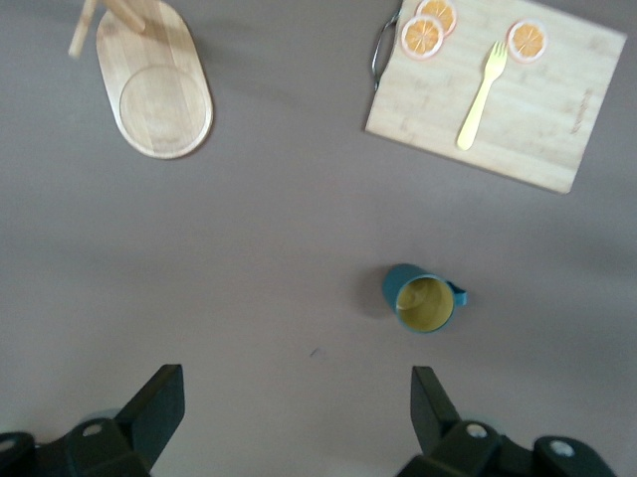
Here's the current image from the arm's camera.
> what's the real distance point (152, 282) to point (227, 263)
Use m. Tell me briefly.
Close to 0.118 m.
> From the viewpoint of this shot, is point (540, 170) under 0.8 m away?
yes
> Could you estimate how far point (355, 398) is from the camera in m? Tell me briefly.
Depth: 0.633 m.
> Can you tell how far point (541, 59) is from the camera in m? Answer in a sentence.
It's 0.558 m away.
